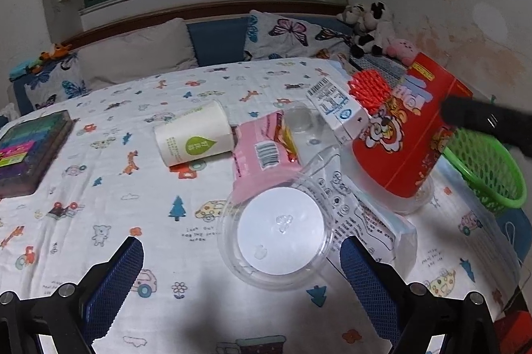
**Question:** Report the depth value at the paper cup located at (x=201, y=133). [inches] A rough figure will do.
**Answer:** 10 inches.

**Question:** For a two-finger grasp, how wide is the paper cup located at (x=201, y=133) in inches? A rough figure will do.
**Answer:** 2 inches.

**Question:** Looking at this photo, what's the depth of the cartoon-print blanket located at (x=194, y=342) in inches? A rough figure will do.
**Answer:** 6 inches.

